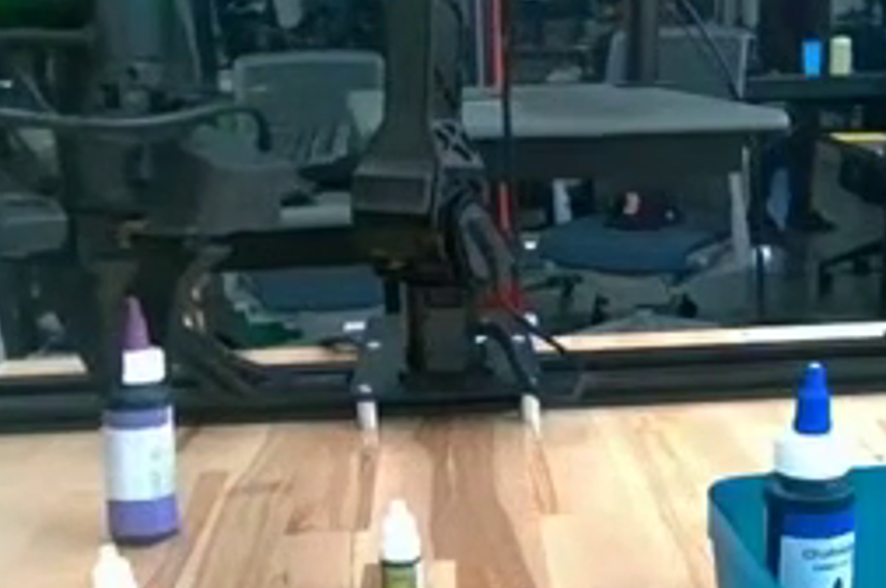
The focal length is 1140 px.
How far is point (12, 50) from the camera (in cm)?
48.8
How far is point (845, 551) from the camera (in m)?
0.44
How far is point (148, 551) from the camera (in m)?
0.58
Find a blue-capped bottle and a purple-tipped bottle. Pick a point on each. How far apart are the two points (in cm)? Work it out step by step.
Blue-capped bottle: pixel (814, 495), depth ≈ 42.7 cm
Purple-tipped bottle: pixel (134, 421), depth ≈ 56.2 cm
Offset in the image plane ≈ 29.9 cm
Depth offset = 56.2 - 42.7 = 13.5 cm
Straight-line distance = √(offset in the image plane² + depth offset²) = √(29.9² + 13.5²) = 32.8 cm
